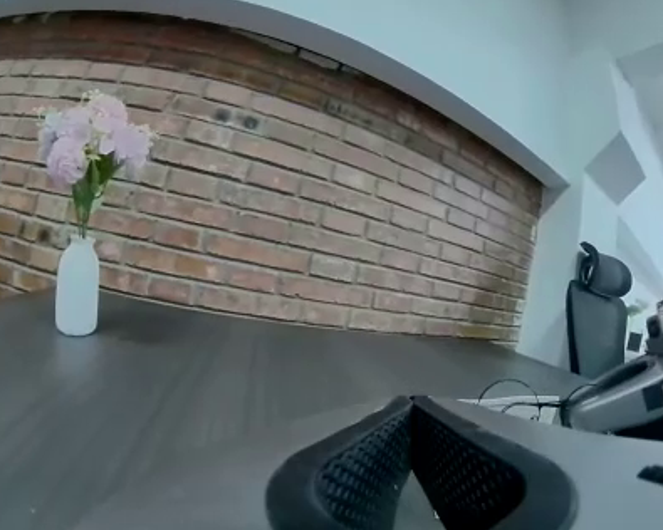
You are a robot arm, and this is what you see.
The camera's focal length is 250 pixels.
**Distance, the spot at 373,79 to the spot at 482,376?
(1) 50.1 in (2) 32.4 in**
(2)

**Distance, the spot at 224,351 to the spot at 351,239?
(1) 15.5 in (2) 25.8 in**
(1)

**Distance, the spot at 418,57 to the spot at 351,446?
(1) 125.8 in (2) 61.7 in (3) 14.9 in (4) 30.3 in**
(4)

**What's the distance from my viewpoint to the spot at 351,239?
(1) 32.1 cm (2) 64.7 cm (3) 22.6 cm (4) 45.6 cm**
(2)

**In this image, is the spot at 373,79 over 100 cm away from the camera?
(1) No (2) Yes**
(1)

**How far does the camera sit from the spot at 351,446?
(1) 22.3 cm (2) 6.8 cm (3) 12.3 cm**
(2)

